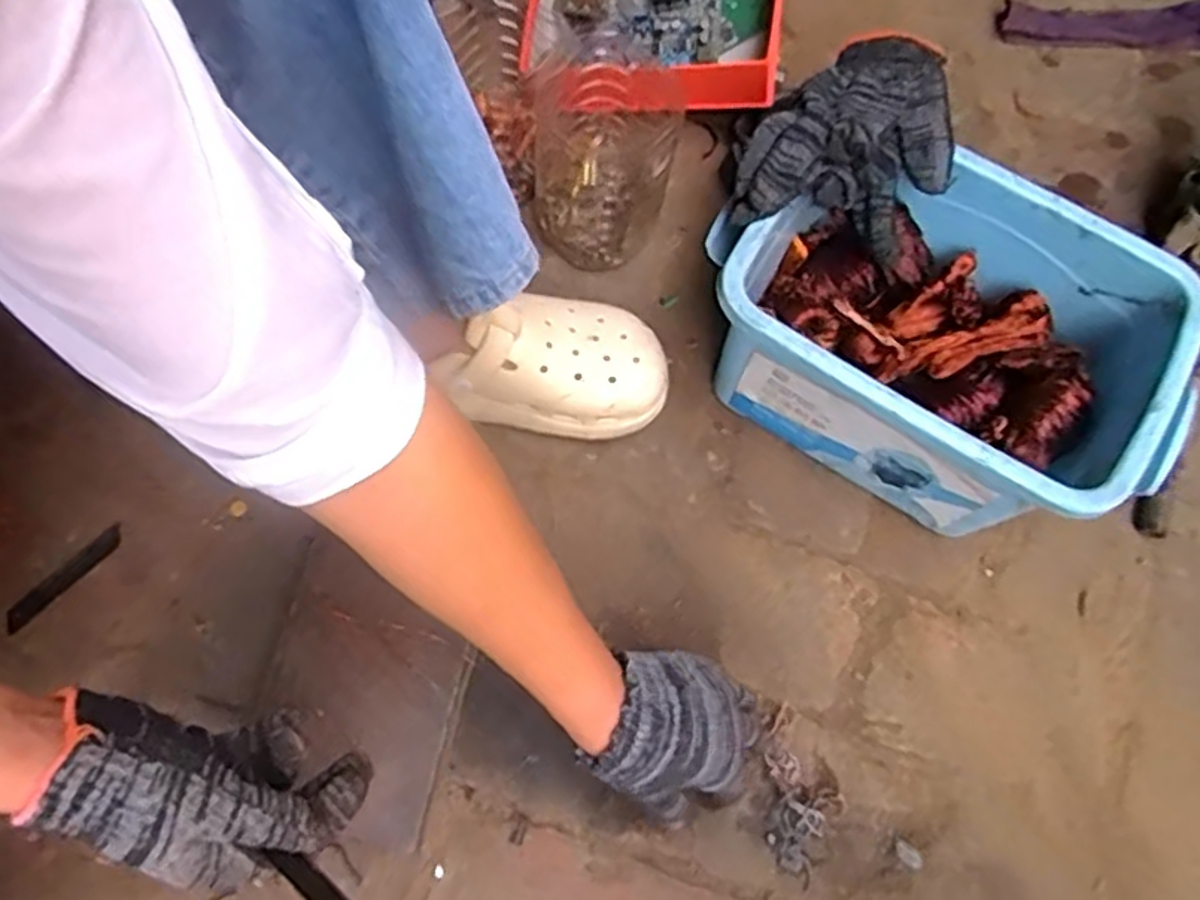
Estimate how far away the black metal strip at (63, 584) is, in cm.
62.3
